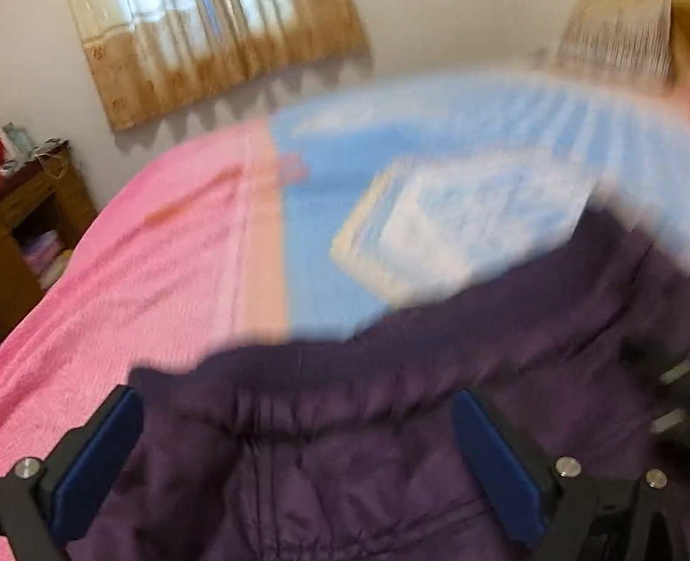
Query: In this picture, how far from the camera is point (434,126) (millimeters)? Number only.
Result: 650
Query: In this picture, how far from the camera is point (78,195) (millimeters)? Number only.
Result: 1644
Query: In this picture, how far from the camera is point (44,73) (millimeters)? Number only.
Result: 1320
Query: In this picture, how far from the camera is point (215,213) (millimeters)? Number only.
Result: 481
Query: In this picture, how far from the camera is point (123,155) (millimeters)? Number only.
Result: 1752
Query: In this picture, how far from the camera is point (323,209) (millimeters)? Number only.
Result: 442
